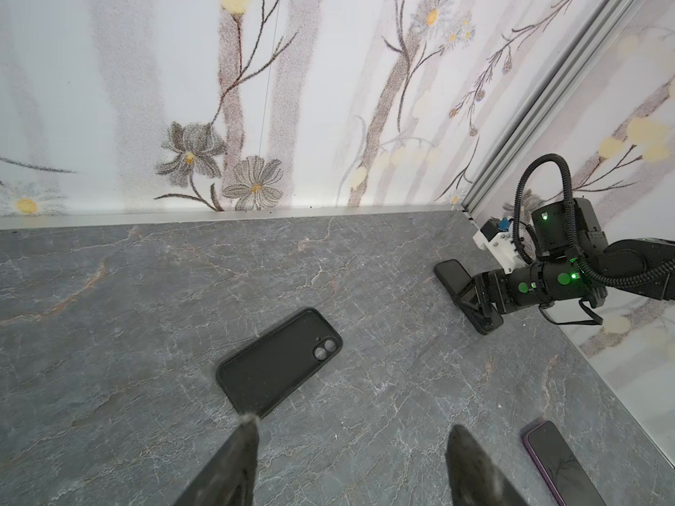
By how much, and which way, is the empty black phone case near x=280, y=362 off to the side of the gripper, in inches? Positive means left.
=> 3.4
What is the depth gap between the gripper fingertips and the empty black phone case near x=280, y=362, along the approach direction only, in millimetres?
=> 222
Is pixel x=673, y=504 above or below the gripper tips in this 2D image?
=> below
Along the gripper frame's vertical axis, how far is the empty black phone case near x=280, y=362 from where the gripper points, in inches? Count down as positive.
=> 7.2
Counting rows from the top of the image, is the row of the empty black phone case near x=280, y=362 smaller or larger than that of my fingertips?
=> smaller
